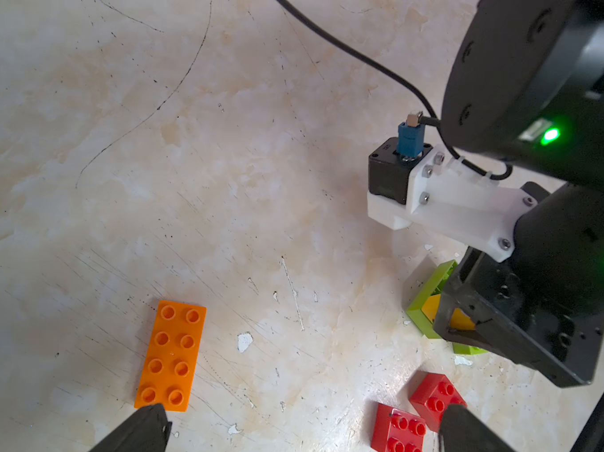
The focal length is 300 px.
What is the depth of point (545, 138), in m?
0.08
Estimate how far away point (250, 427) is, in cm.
20.9
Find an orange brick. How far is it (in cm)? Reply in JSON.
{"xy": [170, 354], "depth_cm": 19.5}
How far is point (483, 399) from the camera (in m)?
0.27
